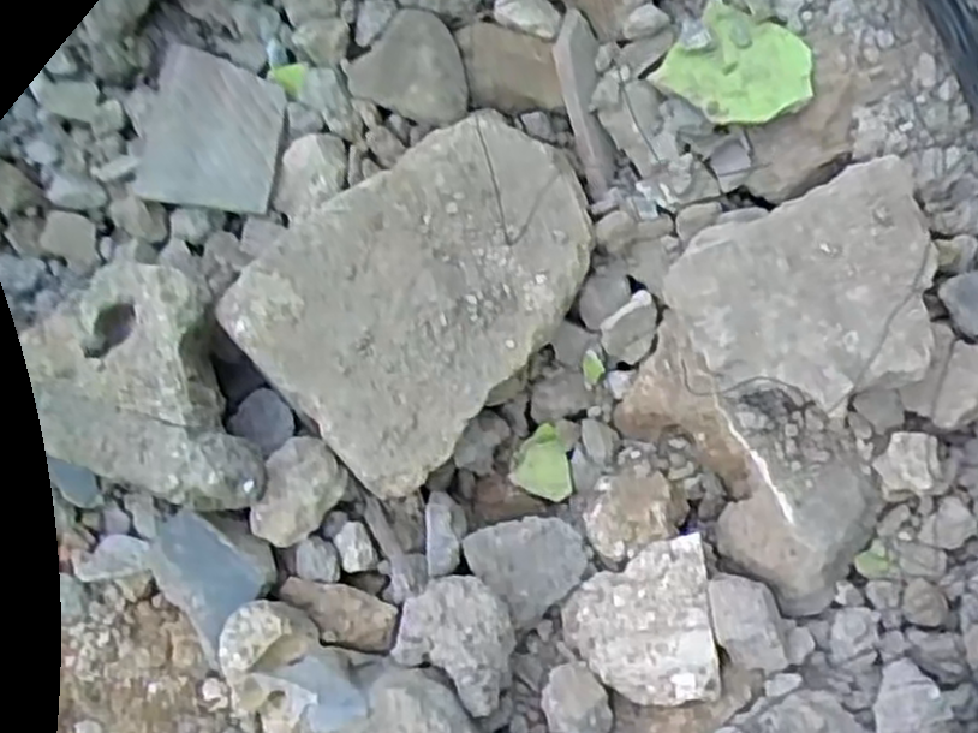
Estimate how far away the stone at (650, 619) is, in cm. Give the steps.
Edges: (655, 542), (653, 706)
Physical span ≈ 8.5 cm
Apparent span = √((655 − 653)² + (706 − 542)²) = 164 px
Focal length ≈ 950 px
Distance from the camera = focal length × physical span ÷ apparent span = 950 × 8.5 ÷ 164 = 49.2 cm
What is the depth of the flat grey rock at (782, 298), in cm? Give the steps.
Edges: (688, 337), (935, 251)
Physical span ≈ 12.8 cm
Apparent span = √((935 − 688)² + (337 − 251)²) = 262 px
Distance from the camera = focal length × physical span ÷ apparent span = 950 × 12.8 ÷ 262 = 46.4 cm
